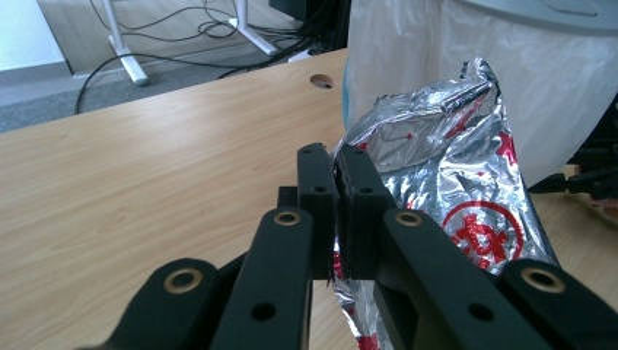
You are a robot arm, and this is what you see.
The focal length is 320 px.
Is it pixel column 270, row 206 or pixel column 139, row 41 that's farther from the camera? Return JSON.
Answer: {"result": "pixel column 139, row 41"}
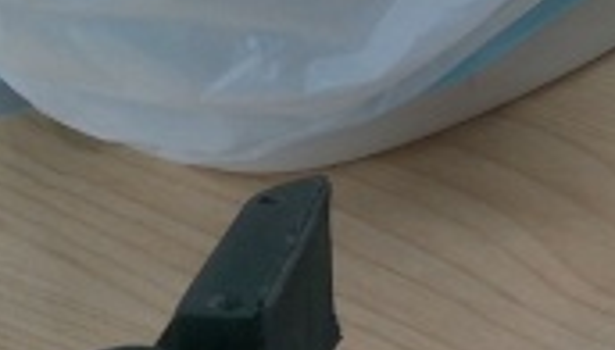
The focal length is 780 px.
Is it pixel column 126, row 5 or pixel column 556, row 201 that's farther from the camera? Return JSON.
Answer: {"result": "pixel column 556, row 201"}
